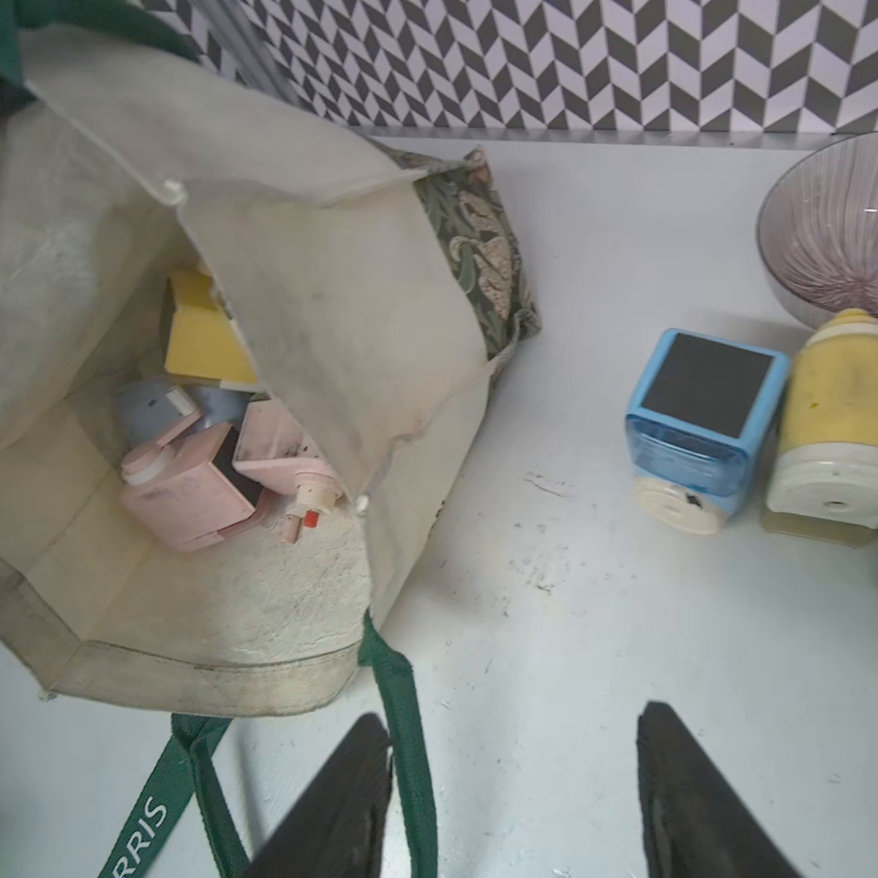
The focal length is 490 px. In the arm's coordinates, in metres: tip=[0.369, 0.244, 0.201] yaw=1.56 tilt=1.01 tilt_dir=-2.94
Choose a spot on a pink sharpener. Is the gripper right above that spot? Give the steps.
Pink sharpener: pixel (192, 486)
Where the gripper would land: (588, 738)
Error right in the picture ≈ -0.251 m
Error up in the picture ≈ 0.144 m
Picture right, in the arm's axes = (cos(yaw), sin(yaw)) = (cos(1.56), sin(1.56)) = (0.011, 1.000)
Picture up, in the arm's axes = (-sin(yaw), cos(yaw)) = (-1.000, 0.011)
Move = error right × picture right + error up × picture up = -0.251 × (0.011, 1.000) + 0.144 × (-1.000, 0.011) = (-0.147, -0.249) m
Target = tip + move = (0.369, 0.244) + (-0.147, -0.249) = (0.222, -0.005) m
Distance to move = √((-0.147)² + (-0.249)²) = 0.289 m
Lined up (within 0.02 m)? 0.289 ≥ 0.02, so no
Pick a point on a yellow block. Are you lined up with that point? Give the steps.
Yellow block: pixel (203, 342)
Where the gripper would land: (588, 738)
Error right in the picture ≈ -0.221 m
Error up in the picture ≈ 0.222 m
Picture right, in the arm's axes = (cos(yaw), sin(yaw)) = (cos(1.56), sin(1.56)) = (0.011, 1.000)
Picture up, in the arm's axes = (-sin(yaw), cos(yaw)) = (-1.000, 0.011)
Move = error right × picture right + error up × picture up = -0.221 × (0.011, 1.000) + 0.222 × (-1.000, 0.011) = (-0.224, -0.219) m
Target = tip + move = (0.369, 0.244) + (-0.224, -0.219) = (0.145, 0.025) m
Distance to move = √((-0.224)² + (-0.219)²) = 0.313 m
Lined up (within 0.02 m)? 0.313 ≥ 0.02, so no
